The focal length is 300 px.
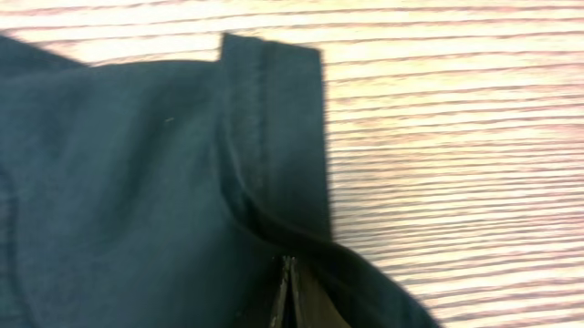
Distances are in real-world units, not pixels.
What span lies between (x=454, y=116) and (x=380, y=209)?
0.059 m

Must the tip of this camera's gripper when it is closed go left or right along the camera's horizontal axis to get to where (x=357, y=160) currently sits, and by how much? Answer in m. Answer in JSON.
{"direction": "right", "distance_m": 0.028}

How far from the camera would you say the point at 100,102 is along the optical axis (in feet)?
0.385

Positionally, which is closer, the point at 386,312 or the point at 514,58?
the point at 386,312

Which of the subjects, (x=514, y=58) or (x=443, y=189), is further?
(x=514, y=58)

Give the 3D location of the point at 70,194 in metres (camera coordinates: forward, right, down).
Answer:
(0.107, -0.080, 0.012)

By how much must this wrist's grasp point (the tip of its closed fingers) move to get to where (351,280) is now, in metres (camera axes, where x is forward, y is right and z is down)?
(0.013, 0.023, 0.008)

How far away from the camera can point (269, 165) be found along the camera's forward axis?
116mm

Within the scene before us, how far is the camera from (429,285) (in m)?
0.110

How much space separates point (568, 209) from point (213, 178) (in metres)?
0.150

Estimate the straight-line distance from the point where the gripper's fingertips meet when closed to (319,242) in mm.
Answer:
20

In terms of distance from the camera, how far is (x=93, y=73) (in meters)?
0.120

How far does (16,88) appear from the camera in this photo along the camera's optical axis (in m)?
0.115

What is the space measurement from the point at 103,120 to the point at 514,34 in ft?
0.659

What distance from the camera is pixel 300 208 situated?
0.113 meters

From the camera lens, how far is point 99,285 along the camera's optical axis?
0.330ft

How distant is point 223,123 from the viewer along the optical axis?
120 mm

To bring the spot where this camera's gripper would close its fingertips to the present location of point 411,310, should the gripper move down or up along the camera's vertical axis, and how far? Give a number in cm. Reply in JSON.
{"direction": "down", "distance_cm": 1.9}

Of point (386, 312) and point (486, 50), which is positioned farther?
point (486, 50)

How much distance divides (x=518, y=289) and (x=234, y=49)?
152 millimetres

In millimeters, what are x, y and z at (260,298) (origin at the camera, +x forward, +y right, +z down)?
(65, -6, 30)

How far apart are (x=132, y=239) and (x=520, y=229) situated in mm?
153

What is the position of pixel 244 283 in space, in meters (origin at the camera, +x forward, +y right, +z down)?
(0.105, -0.016, 0.043)

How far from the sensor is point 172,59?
126 mm

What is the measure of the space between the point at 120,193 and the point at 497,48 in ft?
0.613
